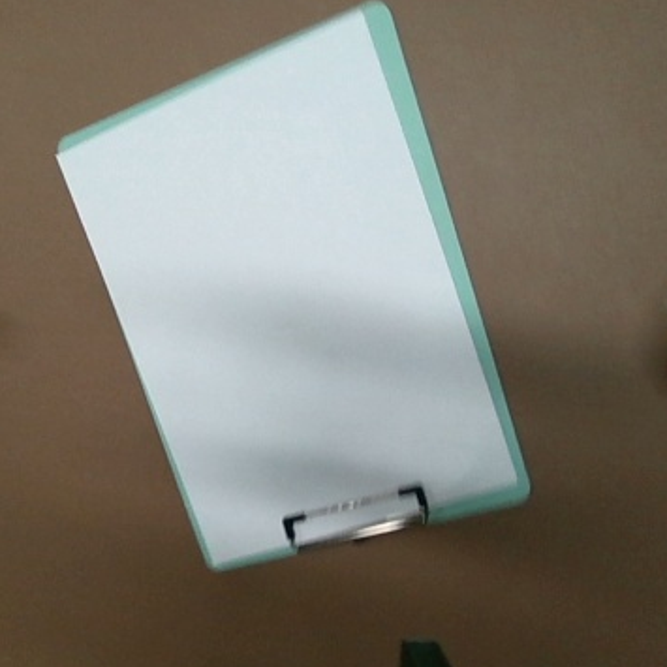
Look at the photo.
Operator: Does the white notepad measure less than 9.4 cm from side to side?
Robot: No.
Operator: depth of the white notepad
[cm] Round it. Tell me briefly.
Robot: Around 45 cm.
